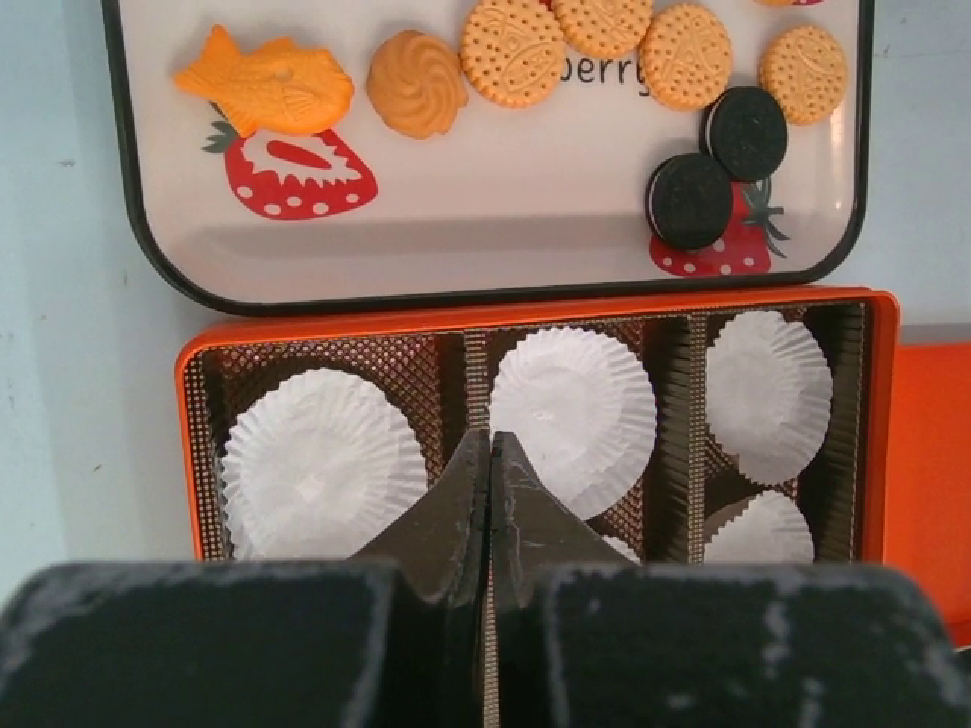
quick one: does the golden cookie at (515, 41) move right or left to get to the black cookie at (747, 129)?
right
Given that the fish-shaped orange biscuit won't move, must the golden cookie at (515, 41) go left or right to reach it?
left
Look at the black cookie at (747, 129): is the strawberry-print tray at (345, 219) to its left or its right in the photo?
left
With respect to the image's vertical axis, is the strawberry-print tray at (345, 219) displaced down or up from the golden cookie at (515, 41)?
down
